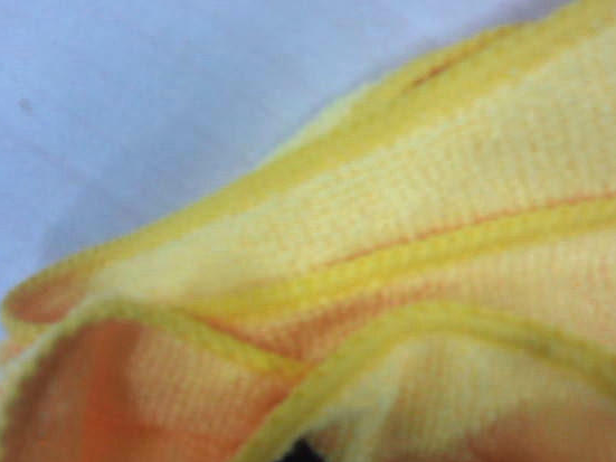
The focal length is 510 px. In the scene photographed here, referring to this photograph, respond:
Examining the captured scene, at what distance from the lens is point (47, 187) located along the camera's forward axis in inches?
3.63

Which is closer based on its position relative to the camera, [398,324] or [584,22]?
[584,22]

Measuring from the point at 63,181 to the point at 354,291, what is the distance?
5.5 cm

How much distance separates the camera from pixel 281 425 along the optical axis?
9.0cm

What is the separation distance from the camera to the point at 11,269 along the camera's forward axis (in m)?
0.10

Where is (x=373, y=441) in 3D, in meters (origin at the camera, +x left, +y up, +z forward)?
(-0.012, -0.037, 0.089)

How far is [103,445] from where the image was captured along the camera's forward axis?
9.5 cm

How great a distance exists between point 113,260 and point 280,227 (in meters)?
0.03

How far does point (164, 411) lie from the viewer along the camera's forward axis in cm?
9.5

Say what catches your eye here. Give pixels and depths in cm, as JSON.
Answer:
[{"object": "rag", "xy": [408, 244], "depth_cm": 8.6}]

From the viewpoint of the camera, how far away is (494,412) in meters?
0.09

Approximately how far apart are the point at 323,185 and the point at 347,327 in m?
0.03

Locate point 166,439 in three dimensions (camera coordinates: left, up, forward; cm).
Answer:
(2.6, -3.8, 9.5)

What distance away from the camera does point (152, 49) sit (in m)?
0.08

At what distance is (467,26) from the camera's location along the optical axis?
0.236 feet

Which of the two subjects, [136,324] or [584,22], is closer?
[584,22]

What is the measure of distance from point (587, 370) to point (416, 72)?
0.06 meters
